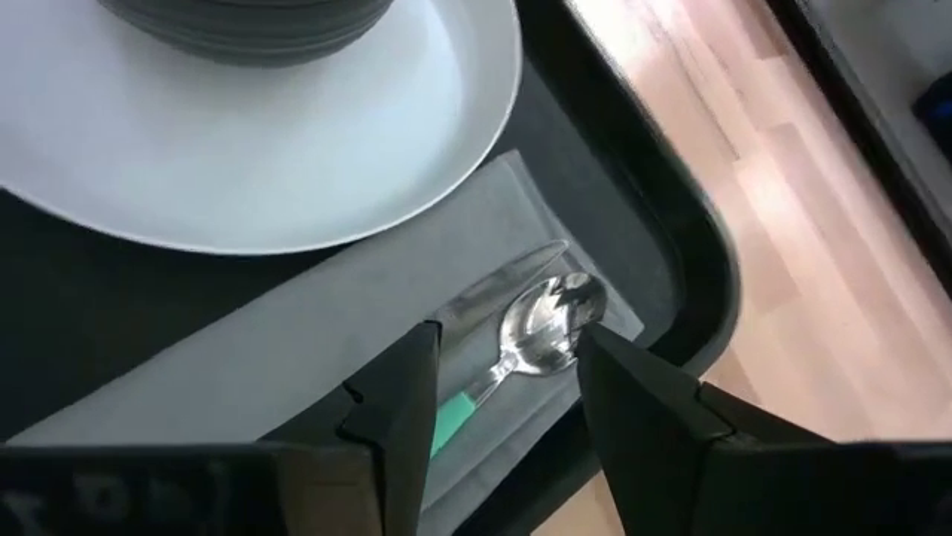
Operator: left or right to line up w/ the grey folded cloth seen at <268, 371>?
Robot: left
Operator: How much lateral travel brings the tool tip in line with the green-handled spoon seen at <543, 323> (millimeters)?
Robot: 23mm to the right
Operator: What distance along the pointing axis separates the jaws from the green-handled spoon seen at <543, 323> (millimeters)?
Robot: 113mm
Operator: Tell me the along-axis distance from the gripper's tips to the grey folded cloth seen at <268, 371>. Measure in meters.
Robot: 0.066m
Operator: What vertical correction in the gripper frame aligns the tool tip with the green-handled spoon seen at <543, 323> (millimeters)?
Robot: 53mm down
